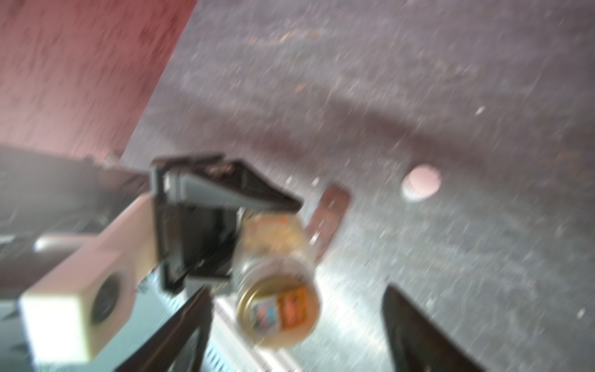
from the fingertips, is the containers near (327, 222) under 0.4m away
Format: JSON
{"result": true}
